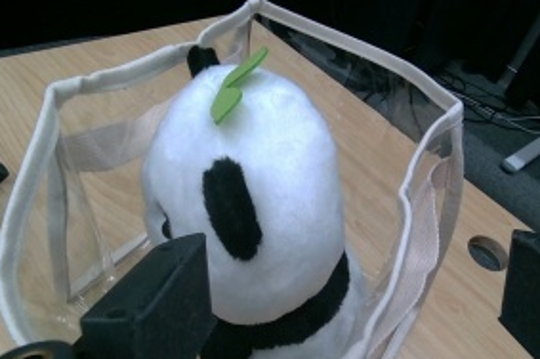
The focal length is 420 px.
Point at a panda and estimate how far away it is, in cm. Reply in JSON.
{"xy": [241, 184], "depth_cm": 16.0}
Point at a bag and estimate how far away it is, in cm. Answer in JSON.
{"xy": [69, 199], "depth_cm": 23.4}
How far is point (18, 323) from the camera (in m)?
0.135
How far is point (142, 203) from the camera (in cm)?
40.4
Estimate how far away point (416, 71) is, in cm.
28.6
